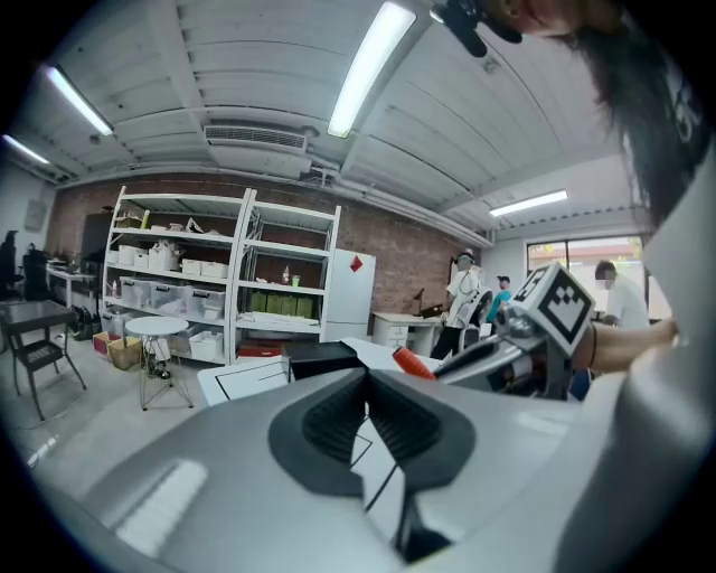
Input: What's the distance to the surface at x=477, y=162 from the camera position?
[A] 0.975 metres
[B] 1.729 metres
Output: B
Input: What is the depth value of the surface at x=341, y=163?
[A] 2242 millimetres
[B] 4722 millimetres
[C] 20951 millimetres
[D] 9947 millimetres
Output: A
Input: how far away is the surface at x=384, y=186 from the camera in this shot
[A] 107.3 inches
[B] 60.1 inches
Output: A
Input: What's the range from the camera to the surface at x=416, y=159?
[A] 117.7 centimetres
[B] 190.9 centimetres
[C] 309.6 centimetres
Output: B
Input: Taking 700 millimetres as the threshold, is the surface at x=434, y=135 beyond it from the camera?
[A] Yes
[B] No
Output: A
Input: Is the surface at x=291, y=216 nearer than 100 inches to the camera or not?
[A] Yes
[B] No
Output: A
